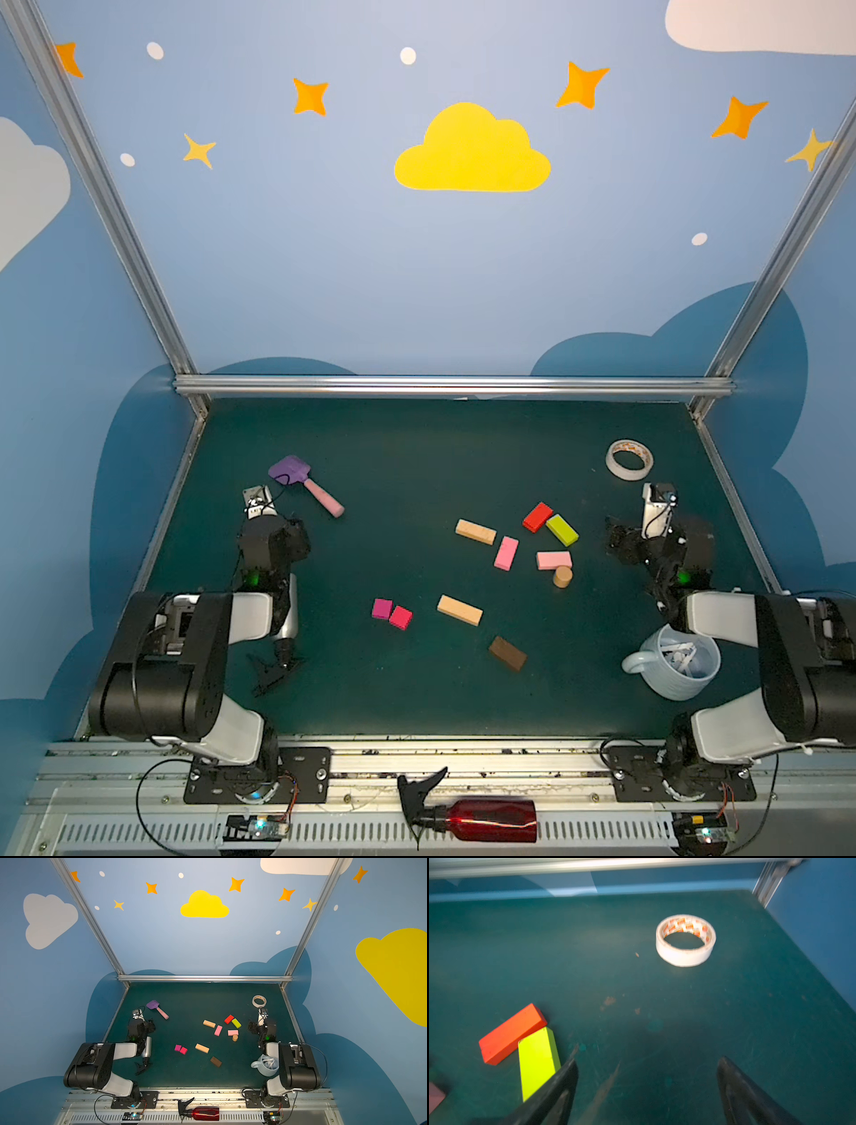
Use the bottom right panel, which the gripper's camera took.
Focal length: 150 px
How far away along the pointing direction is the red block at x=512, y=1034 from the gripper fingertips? 6.3 centimeters.
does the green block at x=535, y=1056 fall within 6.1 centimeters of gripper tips Nope.
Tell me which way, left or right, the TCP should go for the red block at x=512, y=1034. Left.
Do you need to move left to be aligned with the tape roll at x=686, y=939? Nope.
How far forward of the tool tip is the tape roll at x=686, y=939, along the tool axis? 20.0 centimeters.
